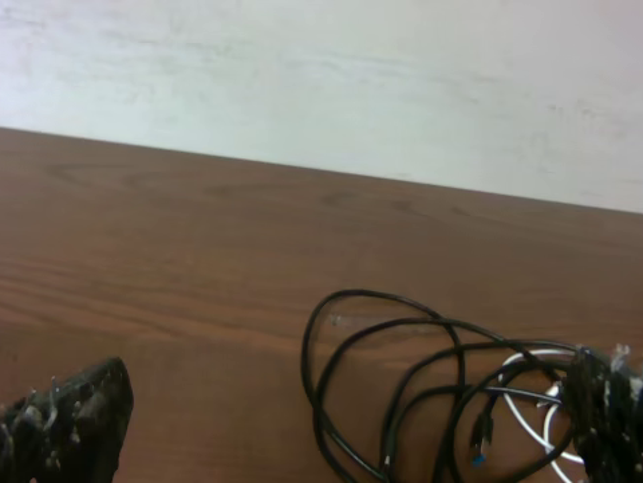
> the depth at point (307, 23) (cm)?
Approx. 52 centimetres.
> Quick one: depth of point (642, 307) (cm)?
Approx. 42 centimetres.
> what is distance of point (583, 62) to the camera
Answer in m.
Approx. 0.52 metres.
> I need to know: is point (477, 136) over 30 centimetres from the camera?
Yes.
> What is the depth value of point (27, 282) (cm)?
Approx. 36 centimetres.
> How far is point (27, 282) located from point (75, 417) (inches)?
Approx. 13 inches.
